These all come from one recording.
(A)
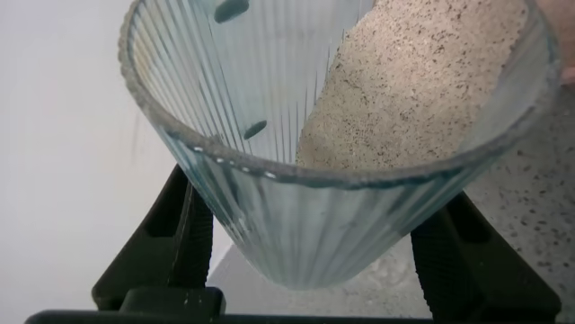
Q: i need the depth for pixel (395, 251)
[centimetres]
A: 26.5 centimeters or so.
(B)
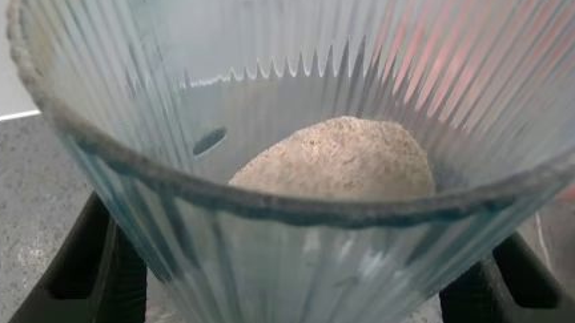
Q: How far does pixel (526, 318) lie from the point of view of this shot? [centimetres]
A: I'd estimate 7.6 centimeters.
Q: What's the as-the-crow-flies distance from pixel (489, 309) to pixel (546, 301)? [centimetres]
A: They're about 1.0 centimeters apart.
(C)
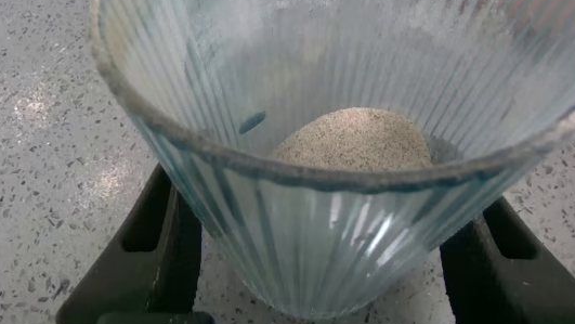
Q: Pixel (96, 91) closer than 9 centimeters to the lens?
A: no
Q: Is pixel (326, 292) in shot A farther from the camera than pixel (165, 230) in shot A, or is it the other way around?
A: Farther: pixel (326, 292) in shot A
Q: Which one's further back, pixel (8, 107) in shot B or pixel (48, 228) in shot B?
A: I think pixel (8, 107) in shot B.
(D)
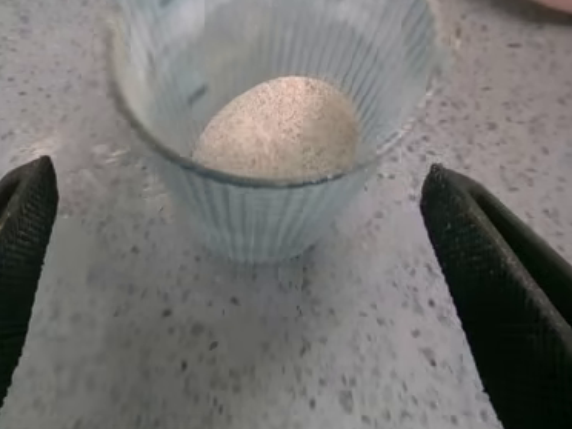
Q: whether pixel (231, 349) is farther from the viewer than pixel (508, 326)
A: yes
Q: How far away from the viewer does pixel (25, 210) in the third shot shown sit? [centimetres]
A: Estimated at 16.5 centimeters.
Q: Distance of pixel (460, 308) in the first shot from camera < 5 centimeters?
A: no
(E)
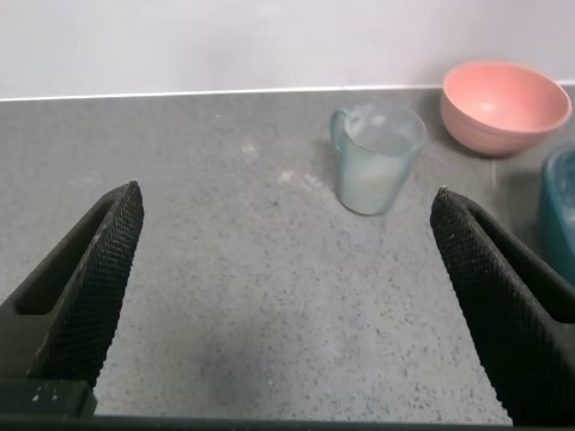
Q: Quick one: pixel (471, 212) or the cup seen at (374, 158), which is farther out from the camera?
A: Farther: the cup seen at (374, 158)
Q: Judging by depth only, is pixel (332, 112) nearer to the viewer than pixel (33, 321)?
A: no
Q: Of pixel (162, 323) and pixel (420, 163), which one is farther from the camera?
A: Looks like pixel (420, 163).
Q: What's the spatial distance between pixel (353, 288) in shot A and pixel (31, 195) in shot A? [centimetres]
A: 42.6 centimeters or so.
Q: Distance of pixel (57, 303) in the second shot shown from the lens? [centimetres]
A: About 7.1 centimeters from the camera.
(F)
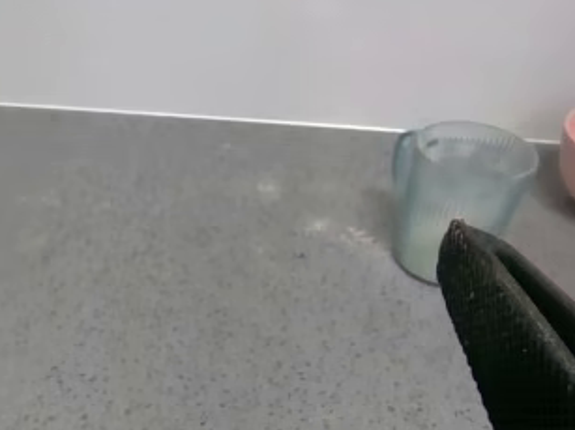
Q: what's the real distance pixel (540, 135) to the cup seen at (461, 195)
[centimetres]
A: I get 30.7 centimeters.
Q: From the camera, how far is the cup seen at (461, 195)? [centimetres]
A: 46.9 centimeters.
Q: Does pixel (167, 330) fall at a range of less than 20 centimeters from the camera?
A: no
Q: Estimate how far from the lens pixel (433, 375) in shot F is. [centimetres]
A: I'd estimate 44.4 centimeters.
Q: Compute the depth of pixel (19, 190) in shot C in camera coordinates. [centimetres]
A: Roughly 17.1 centimeters from the viewpoint.
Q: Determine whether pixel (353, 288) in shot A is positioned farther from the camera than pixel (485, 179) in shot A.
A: yes
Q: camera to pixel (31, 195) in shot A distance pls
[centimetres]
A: Its depth is about 38.2 centimeters.
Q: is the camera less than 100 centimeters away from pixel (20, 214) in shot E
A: yes
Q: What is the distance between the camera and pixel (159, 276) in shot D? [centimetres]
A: Close to 20.8 centimeters.
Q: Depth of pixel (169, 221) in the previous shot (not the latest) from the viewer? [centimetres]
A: Around 46.2 centimeters.
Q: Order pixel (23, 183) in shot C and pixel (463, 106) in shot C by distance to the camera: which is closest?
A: Pixel (463, 106) in shot C is closer.
